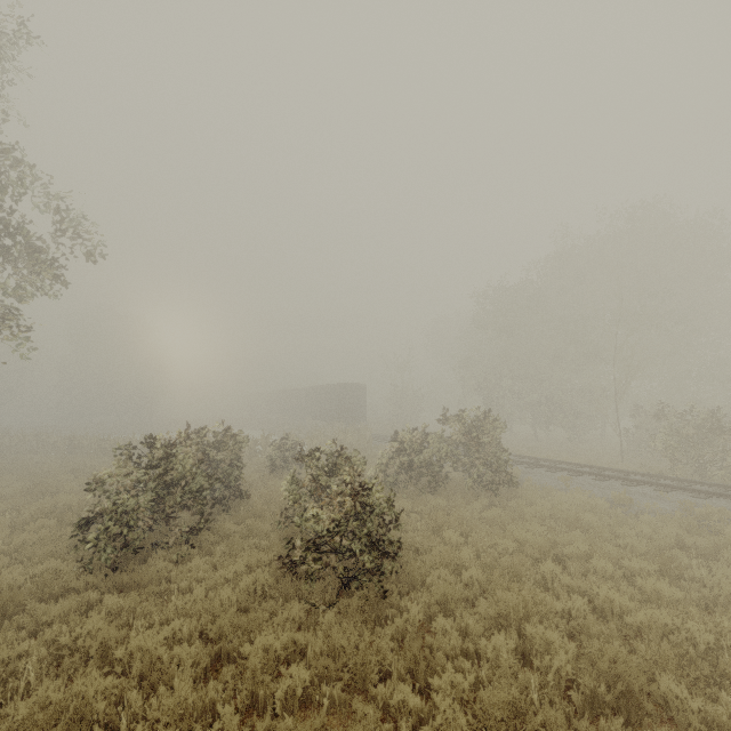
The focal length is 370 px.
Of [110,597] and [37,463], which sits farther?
[37,463]

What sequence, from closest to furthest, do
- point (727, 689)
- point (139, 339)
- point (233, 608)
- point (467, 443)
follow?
point (727, 689) → point (233, 608) → point (467, 443) → point (139, 339)

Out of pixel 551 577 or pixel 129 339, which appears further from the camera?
pixel 129 339

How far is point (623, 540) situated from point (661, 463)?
12.9 meters

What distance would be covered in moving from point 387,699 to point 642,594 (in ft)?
17.2

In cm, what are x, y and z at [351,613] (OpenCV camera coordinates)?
(-24, 410, 603)

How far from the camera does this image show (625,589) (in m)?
6.80

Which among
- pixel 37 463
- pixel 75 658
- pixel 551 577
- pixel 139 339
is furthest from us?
pixel 139 339

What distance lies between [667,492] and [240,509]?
1451 centimetres

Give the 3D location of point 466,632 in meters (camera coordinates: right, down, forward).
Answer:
(1.65, 4.36, 5.98)

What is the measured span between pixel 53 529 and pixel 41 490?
6191 mm

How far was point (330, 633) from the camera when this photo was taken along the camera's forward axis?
5.46m

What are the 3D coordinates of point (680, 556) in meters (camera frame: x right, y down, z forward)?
(7.22, 4.39, 8.38)

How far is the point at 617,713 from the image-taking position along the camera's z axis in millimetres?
4312

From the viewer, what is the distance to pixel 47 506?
12.0 meters

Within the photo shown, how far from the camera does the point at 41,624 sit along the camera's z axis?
6277 mm

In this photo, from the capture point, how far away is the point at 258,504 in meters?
12.0

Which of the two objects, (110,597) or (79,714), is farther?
(110,597)
